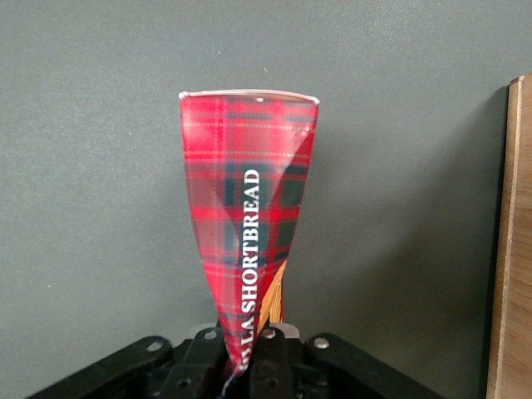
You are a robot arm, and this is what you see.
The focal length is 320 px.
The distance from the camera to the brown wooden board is 0.199 m.
